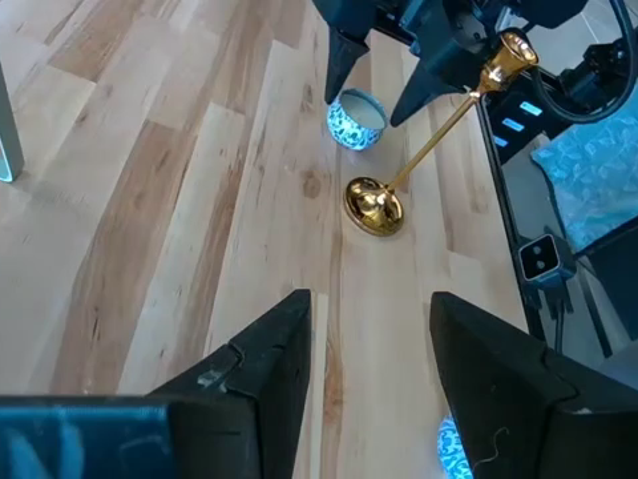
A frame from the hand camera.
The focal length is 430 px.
(1) Fingertips: closer than 86 centimeters to the blue-patterned cup at x=355, y=111?
Solution: Yes.
(2) What's the forward offset of the shiny gold-brass candlestick from the fingertips along the tool axis in cm?
Solution: 31.1
